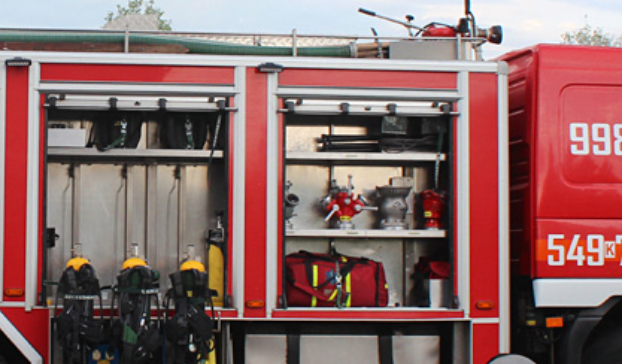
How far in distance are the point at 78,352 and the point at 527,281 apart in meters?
3.16

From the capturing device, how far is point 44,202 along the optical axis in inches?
240

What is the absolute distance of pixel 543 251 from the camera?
22.3 feet

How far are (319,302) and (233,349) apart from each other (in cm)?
68

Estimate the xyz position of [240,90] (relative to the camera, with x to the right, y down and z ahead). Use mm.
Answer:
(-478, -621, 6413)

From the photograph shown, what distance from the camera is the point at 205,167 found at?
6718 millimetres

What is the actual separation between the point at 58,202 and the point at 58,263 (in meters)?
0.43

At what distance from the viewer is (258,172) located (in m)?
6.41

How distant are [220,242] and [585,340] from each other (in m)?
2.56

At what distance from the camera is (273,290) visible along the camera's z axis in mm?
6390

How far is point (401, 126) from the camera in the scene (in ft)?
22.7

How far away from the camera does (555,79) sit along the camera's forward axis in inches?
273

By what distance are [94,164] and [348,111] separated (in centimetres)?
180

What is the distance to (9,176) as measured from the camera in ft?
19.8

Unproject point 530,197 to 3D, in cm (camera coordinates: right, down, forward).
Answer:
(147, 11, 686)

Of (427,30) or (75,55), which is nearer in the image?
(75,55)

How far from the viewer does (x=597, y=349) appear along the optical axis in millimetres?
6819

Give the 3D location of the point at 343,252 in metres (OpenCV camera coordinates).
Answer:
(0.22, 0.51, 7.00)

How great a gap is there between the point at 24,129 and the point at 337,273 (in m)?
2.39
